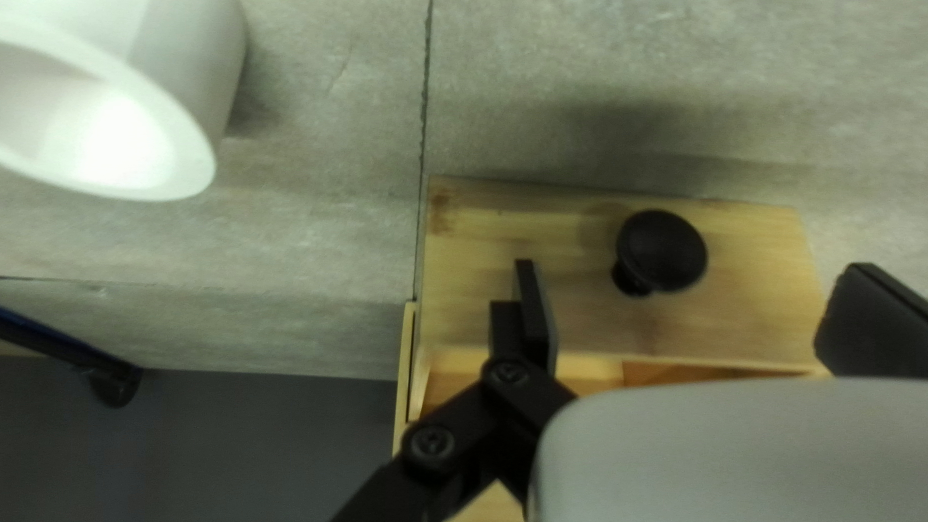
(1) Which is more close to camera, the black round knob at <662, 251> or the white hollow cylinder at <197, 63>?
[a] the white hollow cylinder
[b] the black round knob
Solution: a
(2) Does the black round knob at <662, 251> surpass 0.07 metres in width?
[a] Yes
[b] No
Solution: b
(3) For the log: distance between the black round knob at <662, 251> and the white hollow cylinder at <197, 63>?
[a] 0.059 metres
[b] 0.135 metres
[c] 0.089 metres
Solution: b
